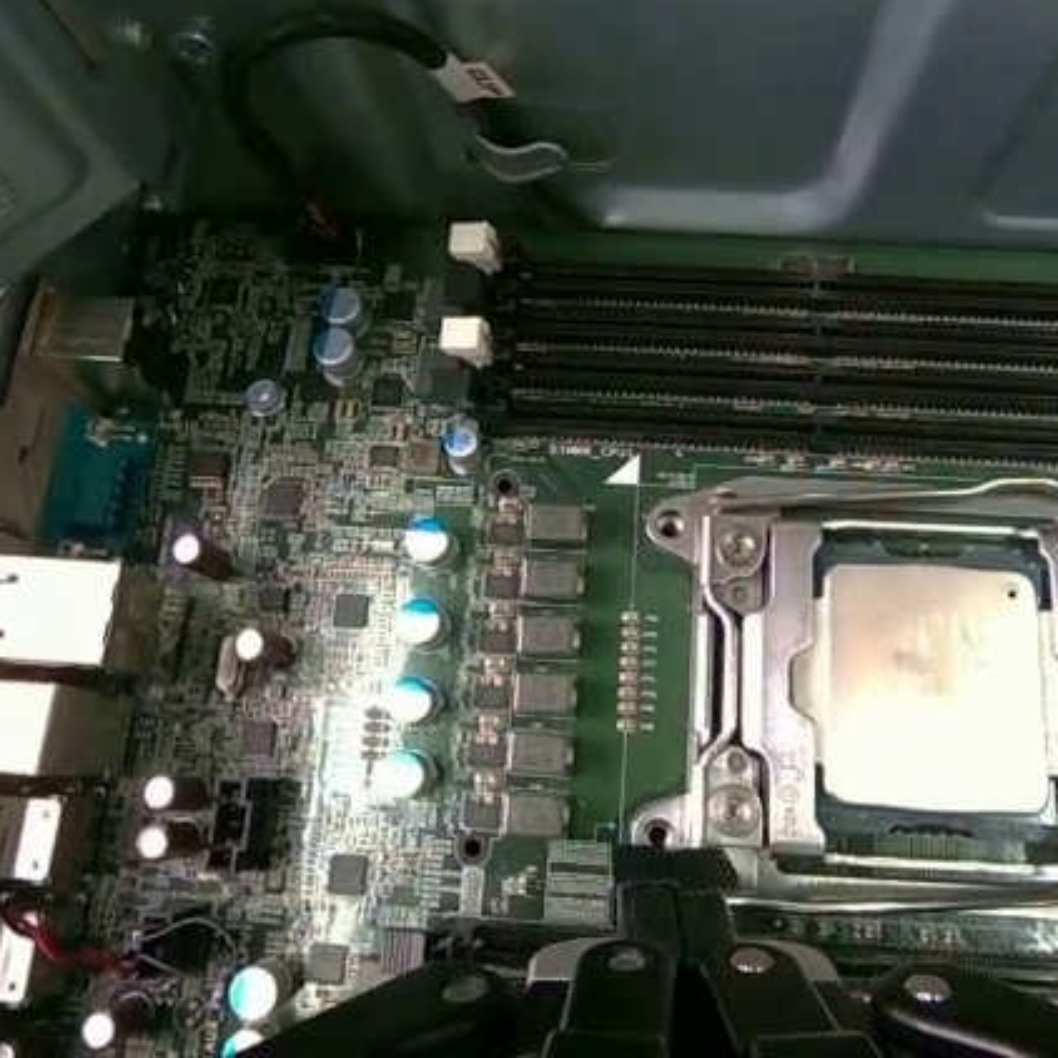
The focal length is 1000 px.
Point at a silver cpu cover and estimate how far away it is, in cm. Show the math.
Position in the image: (928, 668)
Endpoints: (930, 906), (945, 490)
Apparent size = sqrt((945 - 930)**2 + (906 - 490)**2) = 416 px
True size ~ 7.4 cm
Distance = focal length * true size / apparent size = 1000 * 7.4 / 416 = 17.8 cm
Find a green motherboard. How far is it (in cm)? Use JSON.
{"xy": [314, 487], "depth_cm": 19.3}
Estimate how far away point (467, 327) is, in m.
0.18
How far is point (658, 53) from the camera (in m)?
0.16
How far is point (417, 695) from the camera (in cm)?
17.3
